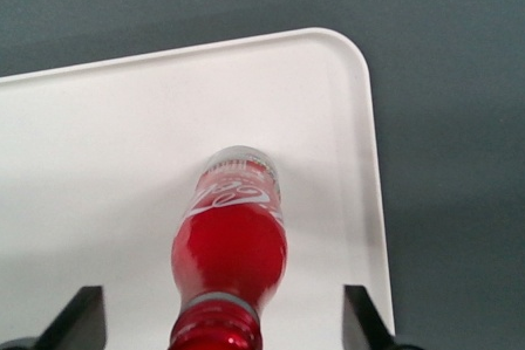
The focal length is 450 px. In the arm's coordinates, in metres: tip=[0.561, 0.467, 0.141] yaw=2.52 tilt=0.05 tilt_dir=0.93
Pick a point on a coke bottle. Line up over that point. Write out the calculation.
Coke bottle: pixel (227, 260)
Where the gripper would land: (218, 298)
Offset right in the picture ≈ 0.003 m
Offset up in the picture ≈ 0.007 m
Picture right, in the arm's axes = (cos(yaw), sin(yaw)) = (cos(2.52), sin(2.52)) = (-0.813, 0.582)
Picture up, in the arm's axes = (-sin(yaw), cos(yaw)) = (-0.582, -0.813)
Move = offset right × picture right + offset up × picture up = 0.003 × (-0.813, 0.582) + 0.007 × (-0.582, -0.813) = (-0.007, -0.004) m
Goal = tip + move = (0.561, 0.467) + (-0.007, -0.004) = (0.554, 0.463) m
Distance to move = √((-0.007)² + (-0.004)²) = 0.008 m
Lined up before moving (within 0.02 m)? 0.008 < 0.02, so yes
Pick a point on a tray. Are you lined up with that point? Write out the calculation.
Tray: pixel (42, 201)
Where the gripper would land: (218, 298)
Offset right in the picture ≈ -0.133 m
Offset up in the picture ≈ -0.014 m (measured parallel to the ground, though from here the point appears above the landing spot)
Picture right, in the arm's axes = (cos(yaw), sin(yaw)) = (cos(2.52), sin(2.52)) = (-0.813, 0.582)
Picture up, in the arm's axes = (-sin(yaw), cos(yaw)) = (-0.582, -0.813)
Move = offset right × picture right + offset up × picture up = -0.133 × (-0.813, 0.582) + (-0.014) × (-0.582, -0.813) = (0.116, -0.066) m
Goal = tip + move = (0.561, 0.467) + (0.116, -0.066) = (0.677, 0.401) m
Distance to move = √(0.116² + (-0.066)²) = 0.133 m
Lined up (within 0.02 m)? 0.133 ≥ 0.02, so no
